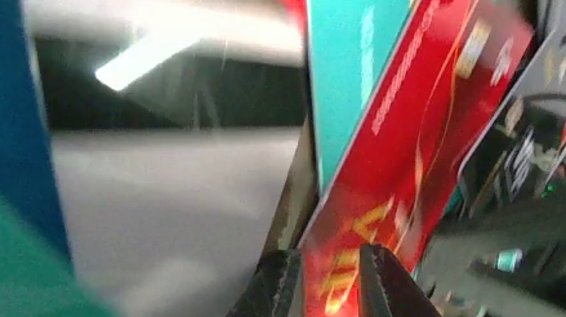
Operator: Would a 0.06 m advance of the TCP along its approach vector fall short of the red VIP card at x=427, y=115? True or false?
Robot: false
Operator: Figure out if the end effector must move up or down in its own image frame to point at the red VIP card at x=427, y=115. Use a full sentence.
Robot: To aim directly at the red VIP card at x=427, y=115, the end effector must shift, in its own camera frame, up.
Operator: Does aligning the hand with the red VIP card at x=427, y=115 involve moving right? True or false?
Robot: true
